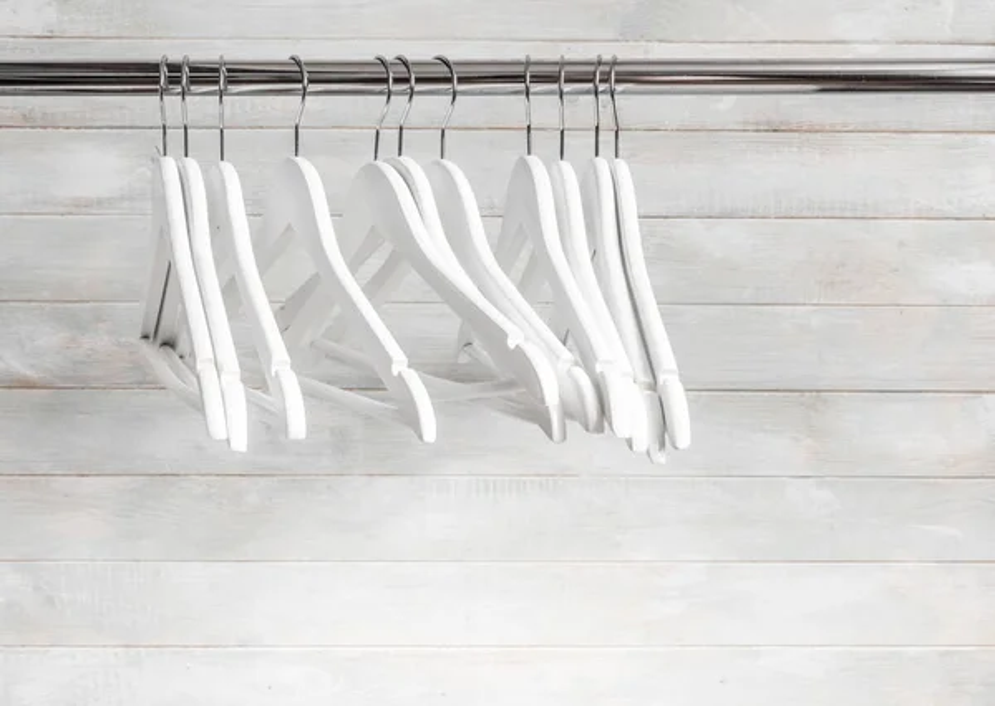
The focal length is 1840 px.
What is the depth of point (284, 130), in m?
1.583
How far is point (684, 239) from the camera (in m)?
1.608
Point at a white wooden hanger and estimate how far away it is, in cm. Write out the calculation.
Position in the image: (611, 279)
Edge pixels: (561, 63), (654, 461)
Size in the image = √((654 - 561)² + (461 - 63)²) = 409 px
True size ≈ 27.3 cm
Depth = focal length · true size / size in the image = 1840 · 27.3 / 409 = 122.8 cm
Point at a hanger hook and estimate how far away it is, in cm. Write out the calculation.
Position in the image: (451, 103)
Edge pixels: (445, 158), (450, 62)
Size in the image = √((450 - 445)² + (158 - 62)²) = 96 px
True size ≈ 6.7 cm
Depth = focal length · true size / size in the image = 1840 · 6.7 / 96 = 128.4 cm
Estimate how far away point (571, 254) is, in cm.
124.2
